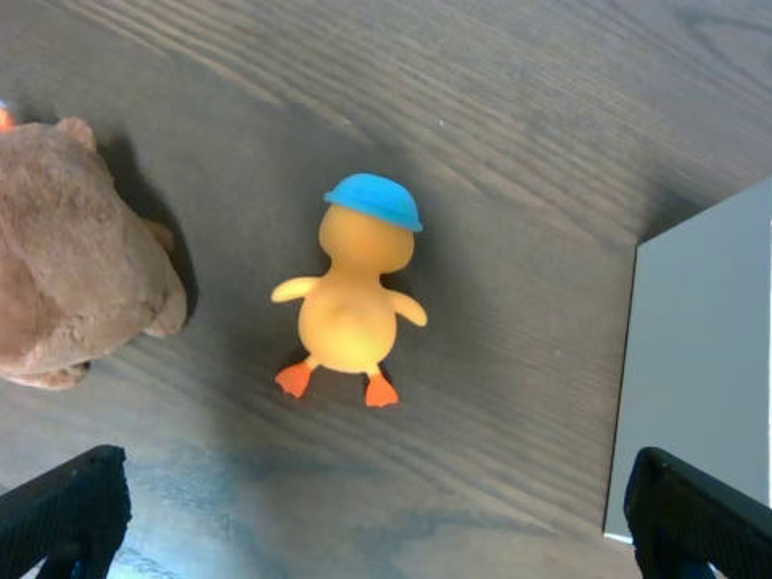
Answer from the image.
[request] How much approach distance remains between the fingertips and the blue cap?
[reply] Estimated 7.4 inches.
[request] How far is it from the fingertips to the brown plush?
[reply] About 6.1 inches straight-line.
